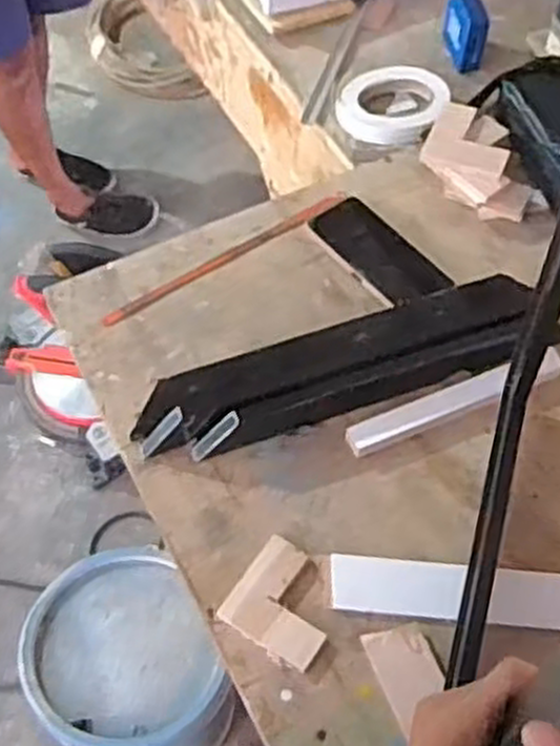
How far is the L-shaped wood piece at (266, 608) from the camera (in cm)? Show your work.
Endpoints: (238, 580), (325, 643)
True size ~ 9.4 cm
Apparent size = sqrt((325 - 238)**2 + (643 - 580)**2) = 107 px
Focal length ~ 840 px
Distance from the camera = focal length * true size / apparent size = 840 * 9.4 / 107 = 73.8 cm
